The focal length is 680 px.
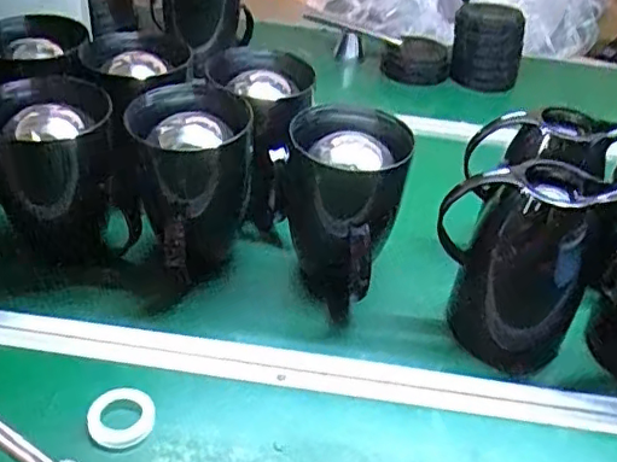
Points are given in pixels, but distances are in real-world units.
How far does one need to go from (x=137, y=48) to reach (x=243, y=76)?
0.156m

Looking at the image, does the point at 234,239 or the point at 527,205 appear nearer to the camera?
the point at 527,205

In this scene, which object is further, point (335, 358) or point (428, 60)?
point (428, 60)

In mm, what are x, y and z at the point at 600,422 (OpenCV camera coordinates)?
(290, 191, 673)

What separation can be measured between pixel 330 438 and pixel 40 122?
1.410 feet

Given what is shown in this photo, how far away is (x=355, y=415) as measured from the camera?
65.8cm

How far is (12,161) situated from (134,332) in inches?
8.93

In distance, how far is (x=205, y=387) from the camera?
667mm

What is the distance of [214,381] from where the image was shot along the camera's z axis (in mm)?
677

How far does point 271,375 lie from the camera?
688 millimetres

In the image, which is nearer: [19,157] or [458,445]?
[458,445]

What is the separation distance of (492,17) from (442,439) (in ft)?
2.709

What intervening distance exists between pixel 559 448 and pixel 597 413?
6.9cm

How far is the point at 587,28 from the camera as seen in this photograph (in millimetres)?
1745

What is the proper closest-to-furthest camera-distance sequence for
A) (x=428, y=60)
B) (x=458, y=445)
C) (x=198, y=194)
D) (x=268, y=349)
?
(x=458, y=445)
(x=268, y=349)
(x=198, y=194)
(x=428, y=60)

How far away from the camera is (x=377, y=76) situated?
1334mm

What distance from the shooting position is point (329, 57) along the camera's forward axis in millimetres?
1275

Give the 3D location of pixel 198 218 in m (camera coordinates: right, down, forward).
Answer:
(-0.128, -0.014, 0.797)

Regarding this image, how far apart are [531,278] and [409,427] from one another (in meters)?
0.191

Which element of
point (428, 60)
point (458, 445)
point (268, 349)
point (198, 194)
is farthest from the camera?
point (428, 60)

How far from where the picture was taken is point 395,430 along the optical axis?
0.649 metres

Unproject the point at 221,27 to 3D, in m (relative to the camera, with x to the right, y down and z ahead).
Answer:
(-0.139, -0.327, 1.095)

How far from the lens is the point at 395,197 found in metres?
0.741
